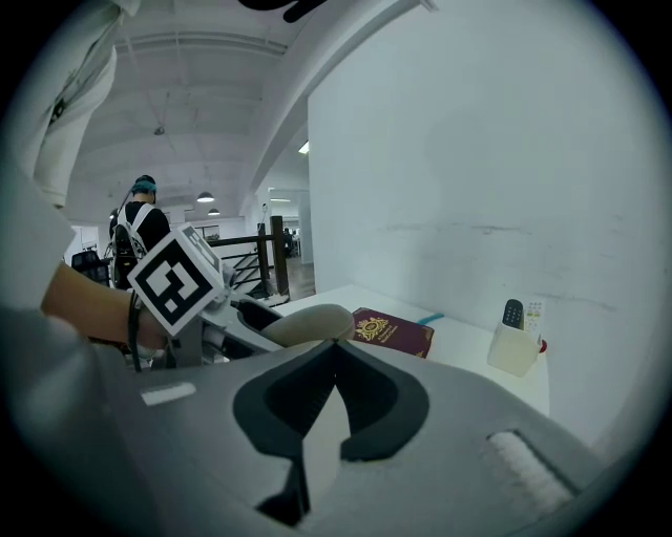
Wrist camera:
Can you measure pixel column 318, row 301 to pixel column 410, row 341, in millimetres?
396 millimetres.
Say how far pixel column 360, row 309 is from pixel column 266, row 300. [millimetres]
1905 millimetres.
Check: pixel column 359, row 277 nearer than 2000 millimetres to camera? (Y/N)
Y.
At what distance from the camera does pixel column 218, row 220 appear, in millimetres?
4482 millimetres.
Estimate how far pixel column 322, row 294 lies from pixel column 218, row 220 in the physical scene. [millimetres]
5622 millimetres.
what is distance of pixel column 360, row 309 to the camera
[millimetres]
454 millimetres.
